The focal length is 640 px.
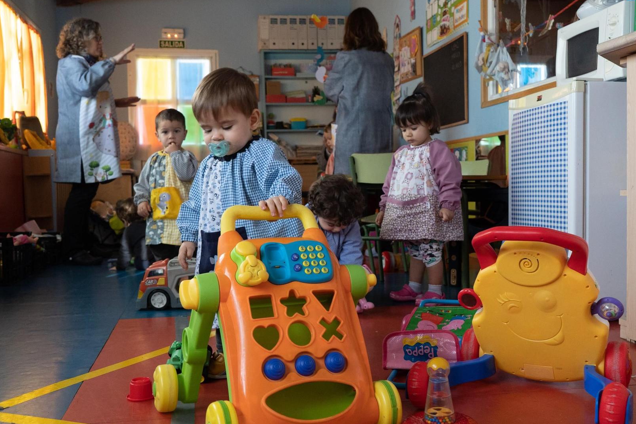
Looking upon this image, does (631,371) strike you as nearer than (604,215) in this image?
Yes

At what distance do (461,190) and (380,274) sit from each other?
2.80ft

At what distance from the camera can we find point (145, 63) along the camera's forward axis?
329 inches

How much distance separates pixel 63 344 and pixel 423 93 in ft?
6.29

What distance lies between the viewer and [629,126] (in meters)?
2.03

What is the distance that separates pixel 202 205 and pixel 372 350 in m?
0.73

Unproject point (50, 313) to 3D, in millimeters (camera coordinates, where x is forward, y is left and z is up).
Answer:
(2855, 1184, -449)

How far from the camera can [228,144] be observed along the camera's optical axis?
1.81 m

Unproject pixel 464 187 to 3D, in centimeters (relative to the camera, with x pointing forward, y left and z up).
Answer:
(335, -77, 13)

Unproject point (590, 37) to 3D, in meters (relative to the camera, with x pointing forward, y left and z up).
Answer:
(2.71, -1.17, 0.75)

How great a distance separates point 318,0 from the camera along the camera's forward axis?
28.2ft

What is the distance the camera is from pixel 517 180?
2.80m

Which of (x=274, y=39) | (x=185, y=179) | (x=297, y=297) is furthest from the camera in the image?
(x=274, y=39)

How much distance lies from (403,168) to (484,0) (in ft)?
6.15

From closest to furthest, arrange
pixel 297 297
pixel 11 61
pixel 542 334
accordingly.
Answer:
pixel 297 297
pixel 542 334
pixel 11 61

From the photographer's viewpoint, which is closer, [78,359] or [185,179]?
[78,359]

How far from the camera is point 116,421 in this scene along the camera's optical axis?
4.89 feet

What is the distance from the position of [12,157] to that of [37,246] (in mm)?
1019

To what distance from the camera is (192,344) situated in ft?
4.77

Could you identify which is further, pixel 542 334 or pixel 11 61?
pixel 11 61

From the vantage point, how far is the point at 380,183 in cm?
360

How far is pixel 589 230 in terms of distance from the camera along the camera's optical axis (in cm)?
242

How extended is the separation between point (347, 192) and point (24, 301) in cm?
172
